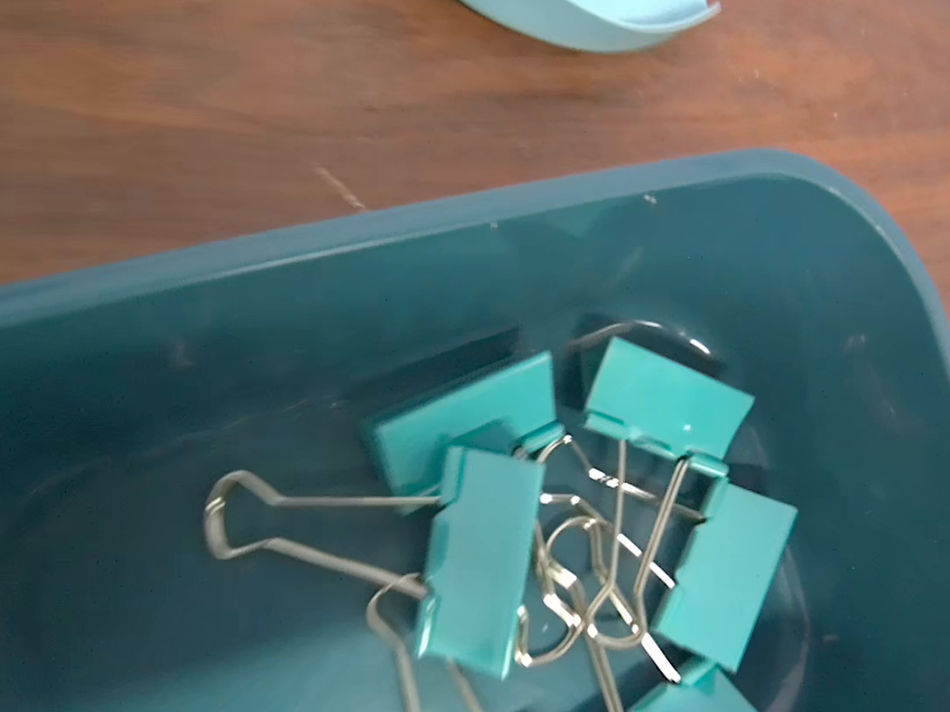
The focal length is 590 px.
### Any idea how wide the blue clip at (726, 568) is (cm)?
2.8 cm

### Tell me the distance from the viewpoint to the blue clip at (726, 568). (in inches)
7.1 in

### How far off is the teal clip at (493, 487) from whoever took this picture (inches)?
5.9 in

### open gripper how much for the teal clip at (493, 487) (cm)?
2.6 cm

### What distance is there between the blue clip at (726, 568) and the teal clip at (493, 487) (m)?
0.081 m

